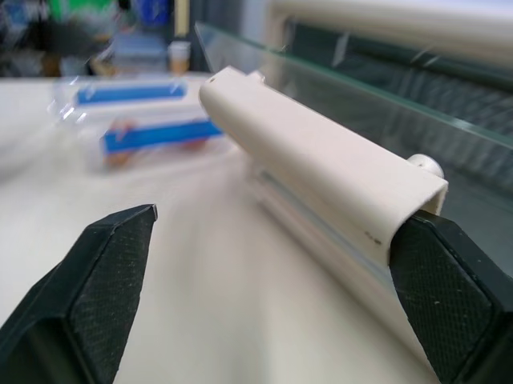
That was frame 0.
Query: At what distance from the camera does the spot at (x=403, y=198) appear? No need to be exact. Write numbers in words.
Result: eighty-four millimetres
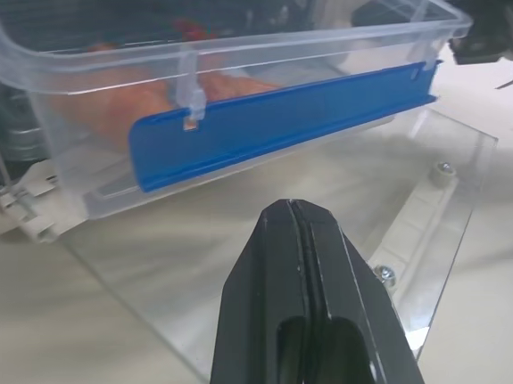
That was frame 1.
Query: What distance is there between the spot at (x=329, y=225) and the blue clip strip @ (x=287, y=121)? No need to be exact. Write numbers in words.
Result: seventy-eight millimetres
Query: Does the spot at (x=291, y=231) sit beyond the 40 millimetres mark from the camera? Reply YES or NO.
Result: YES
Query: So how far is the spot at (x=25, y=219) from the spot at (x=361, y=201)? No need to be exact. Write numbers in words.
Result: one hundred sixty-six millimetres
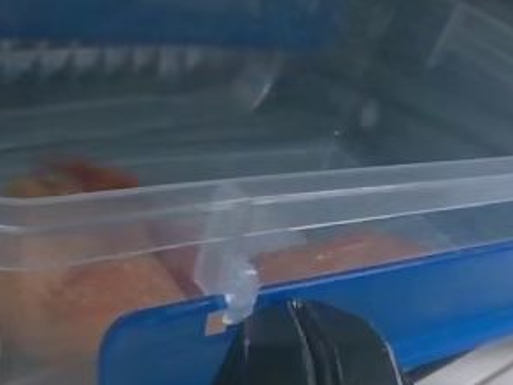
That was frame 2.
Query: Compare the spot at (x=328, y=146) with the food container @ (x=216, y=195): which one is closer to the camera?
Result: the food container @ (x=216, y=195)
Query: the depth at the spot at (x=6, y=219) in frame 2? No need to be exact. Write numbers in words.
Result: eighty-seven millimetres
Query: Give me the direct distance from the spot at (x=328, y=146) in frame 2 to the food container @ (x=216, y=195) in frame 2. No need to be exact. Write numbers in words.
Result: two hundred forty-five millimetres
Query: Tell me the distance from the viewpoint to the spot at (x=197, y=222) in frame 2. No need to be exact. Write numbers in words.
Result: ninety-nine millimetres
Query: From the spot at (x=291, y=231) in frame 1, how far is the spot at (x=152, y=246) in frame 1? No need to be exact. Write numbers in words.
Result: one hundred seven millimetres
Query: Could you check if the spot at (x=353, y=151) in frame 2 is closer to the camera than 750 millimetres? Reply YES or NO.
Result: YES
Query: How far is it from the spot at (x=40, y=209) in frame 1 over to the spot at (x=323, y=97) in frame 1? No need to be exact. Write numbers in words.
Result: one hundred twenty-three millimetres
